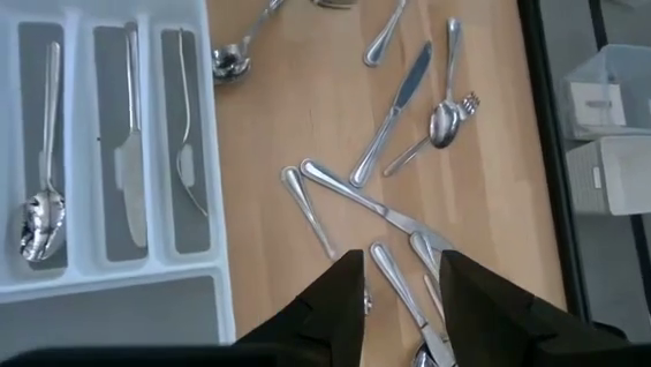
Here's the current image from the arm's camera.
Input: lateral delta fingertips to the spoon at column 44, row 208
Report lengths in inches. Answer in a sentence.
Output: The sideways correction needed to align the end effector with the spoon at column 44, row 208 is 11.4 in to the left.
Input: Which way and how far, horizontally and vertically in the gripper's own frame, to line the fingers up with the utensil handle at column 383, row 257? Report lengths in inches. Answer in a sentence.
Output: To line the gripper up with the utensil handle at column 383, row 257 in its own frame, it should move 0.3 in to the right and 5.9 in down.
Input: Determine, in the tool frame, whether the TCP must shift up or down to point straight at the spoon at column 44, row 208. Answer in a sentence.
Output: In the tool frame, the vertical direction toward the spoon at column 44, row 208 is down.
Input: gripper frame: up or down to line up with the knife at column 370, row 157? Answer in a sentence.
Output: For pointing at the knife at column 370, row 157, the required vertical shift in the gripper's frame is down.
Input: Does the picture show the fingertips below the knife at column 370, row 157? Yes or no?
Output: Yes.
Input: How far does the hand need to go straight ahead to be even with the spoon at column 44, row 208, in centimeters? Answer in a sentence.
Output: Only counting the approach direction, the spoon at column 44, row 208 is forward of the fingertip plane by 20.7 cm.
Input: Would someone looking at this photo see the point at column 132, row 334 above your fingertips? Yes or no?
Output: No.
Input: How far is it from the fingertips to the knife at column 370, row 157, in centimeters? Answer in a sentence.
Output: The distance from the fingertips to the knife at column 370, row 157 is 34.1 cm.
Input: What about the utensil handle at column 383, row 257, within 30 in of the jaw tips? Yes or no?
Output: Yes
